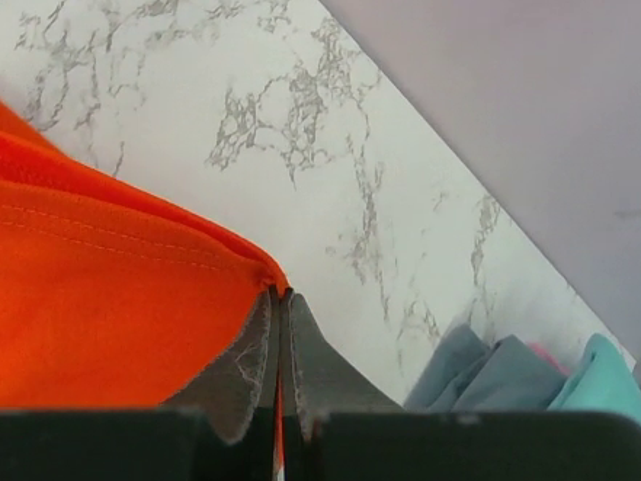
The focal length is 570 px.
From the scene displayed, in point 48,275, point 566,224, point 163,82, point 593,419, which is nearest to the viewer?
point 593,419

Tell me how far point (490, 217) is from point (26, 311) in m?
0.315

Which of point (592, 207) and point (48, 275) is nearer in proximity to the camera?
point (48, 275)

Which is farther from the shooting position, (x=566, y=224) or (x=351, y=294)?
(x=566, y=224)

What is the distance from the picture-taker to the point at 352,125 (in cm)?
36.5

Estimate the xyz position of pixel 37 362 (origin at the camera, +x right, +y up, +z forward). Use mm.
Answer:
(-113, -49, 220)

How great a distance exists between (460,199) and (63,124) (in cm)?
26.3

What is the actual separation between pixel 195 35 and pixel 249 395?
0.909 ft

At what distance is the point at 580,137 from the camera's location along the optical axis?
0.345 m

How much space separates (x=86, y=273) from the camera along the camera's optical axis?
220mm

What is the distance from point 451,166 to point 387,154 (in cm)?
5.6

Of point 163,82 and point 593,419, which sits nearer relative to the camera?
point 593,419

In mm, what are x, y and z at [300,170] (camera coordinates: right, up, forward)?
(-12, 42, 340)

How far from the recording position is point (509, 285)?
1.374 ft

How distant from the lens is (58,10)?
278mm

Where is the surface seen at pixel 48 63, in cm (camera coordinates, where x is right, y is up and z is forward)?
(-13.5, 8.8, 27.2)

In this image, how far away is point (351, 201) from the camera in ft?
1.168

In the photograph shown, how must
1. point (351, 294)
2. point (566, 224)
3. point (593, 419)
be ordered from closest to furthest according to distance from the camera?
1. point (593, 419)
2. point (351, 294)
3. point (566, 224)

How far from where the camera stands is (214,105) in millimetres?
316

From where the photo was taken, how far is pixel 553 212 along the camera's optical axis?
40.5 cm

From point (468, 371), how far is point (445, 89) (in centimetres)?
18.0

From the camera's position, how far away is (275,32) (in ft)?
1.128

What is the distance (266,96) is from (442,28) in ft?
0.367
